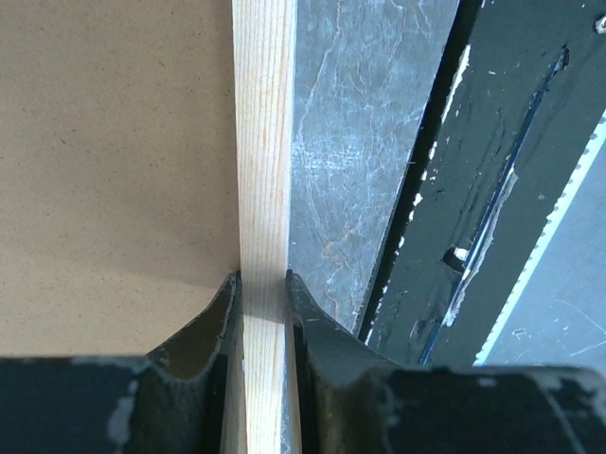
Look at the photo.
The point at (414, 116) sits 0.25 m from the camera.
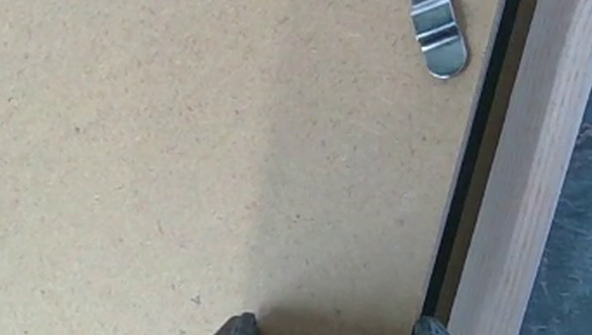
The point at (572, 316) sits 0.17 m from the camera.
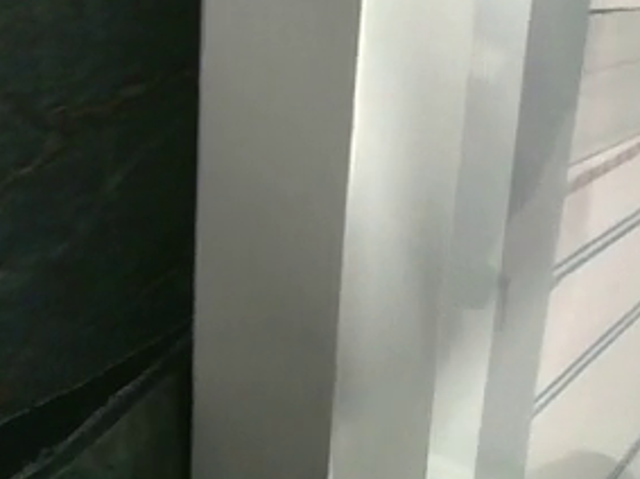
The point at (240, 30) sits 0.11 m from the camera.
